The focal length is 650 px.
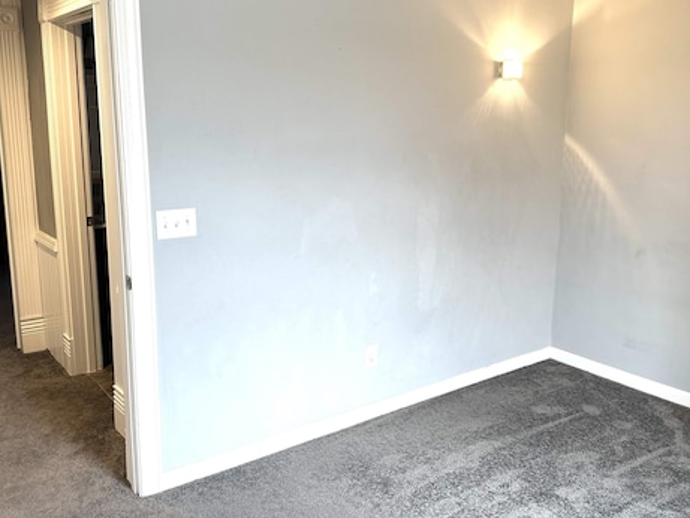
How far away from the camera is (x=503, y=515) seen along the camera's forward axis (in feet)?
8.68

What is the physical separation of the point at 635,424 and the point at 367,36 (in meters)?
2.43

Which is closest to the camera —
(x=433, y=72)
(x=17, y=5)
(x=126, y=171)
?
(x=126, y=171)

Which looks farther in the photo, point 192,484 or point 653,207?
point 653,207

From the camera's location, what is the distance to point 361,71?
9.94ft

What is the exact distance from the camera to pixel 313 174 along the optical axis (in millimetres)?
2972

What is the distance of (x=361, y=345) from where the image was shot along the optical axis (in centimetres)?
334

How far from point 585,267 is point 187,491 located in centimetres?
269

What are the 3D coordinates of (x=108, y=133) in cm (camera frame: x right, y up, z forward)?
(-101, 54, 277)

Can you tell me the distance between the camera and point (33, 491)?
2.80m

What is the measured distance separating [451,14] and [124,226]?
6.46ft

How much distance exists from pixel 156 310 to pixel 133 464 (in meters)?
0.68

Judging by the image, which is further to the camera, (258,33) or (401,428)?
(401,428)

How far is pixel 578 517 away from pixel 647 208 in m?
1.87

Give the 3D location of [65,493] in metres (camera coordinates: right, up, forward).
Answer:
(-1.18, -0.98, 2.79)

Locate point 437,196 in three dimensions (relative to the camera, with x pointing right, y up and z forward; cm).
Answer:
(50, 34, 348)

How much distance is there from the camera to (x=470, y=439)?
327 cm

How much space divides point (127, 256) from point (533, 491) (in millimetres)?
1969

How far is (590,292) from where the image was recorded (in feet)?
13.3

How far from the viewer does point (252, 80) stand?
271 centimetres

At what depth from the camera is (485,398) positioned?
3740 millimetres

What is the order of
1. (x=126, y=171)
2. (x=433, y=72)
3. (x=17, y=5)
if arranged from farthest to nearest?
1. (x=17, y=5)
2. (x=433, y=72)
3. (x=126, y=171)
